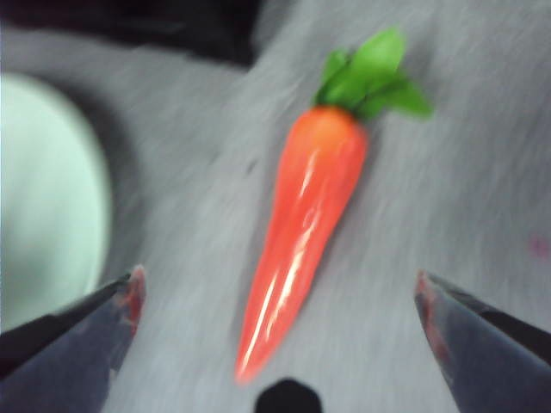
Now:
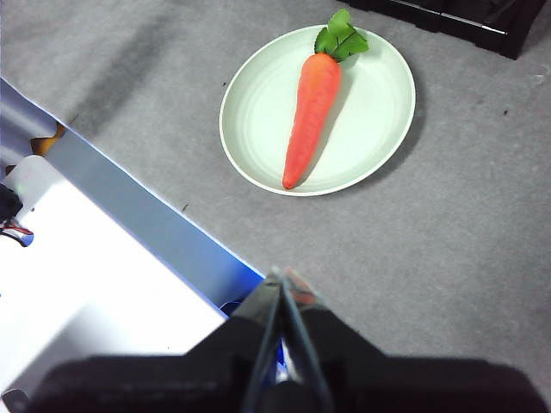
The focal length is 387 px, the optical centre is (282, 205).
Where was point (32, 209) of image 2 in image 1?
out of view
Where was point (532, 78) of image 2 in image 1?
[277, 100]
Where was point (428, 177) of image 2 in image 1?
[168, 304]
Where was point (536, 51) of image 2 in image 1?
[275, 49]
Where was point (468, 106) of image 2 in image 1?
[200, 168]
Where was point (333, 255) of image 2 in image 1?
out of view
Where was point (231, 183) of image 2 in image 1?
out of view
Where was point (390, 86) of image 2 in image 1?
[81, 162]
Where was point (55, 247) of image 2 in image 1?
out of view
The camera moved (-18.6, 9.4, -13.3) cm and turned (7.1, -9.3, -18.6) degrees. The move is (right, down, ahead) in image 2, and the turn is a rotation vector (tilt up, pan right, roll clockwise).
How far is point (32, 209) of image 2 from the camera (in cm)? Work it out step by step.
Match in image 1: out of view, so can't triangulate
Depth ≈ 47.8 cm
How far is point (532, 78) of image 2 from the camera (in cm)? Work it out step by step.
Match in image 1: (277, 100)
Lens distortion: small
With the camera's turn undone = (277, 100) rotated by (-7.1, 9.3, 18.6) degrees = (365, 162)
Disparity in x = 365 - 532 = -167 px
Pixels from centre = 365 - 282 = 83 px
Depth = (focal length × move right - pixels from centre × move ahead) / disparity = (387 × (-18.6) - 83 × (-13.3)) / (-167) = (-7198.2 - (-1103.9)) / (-167) = -6094.3 / (-167) = 36.5 cm
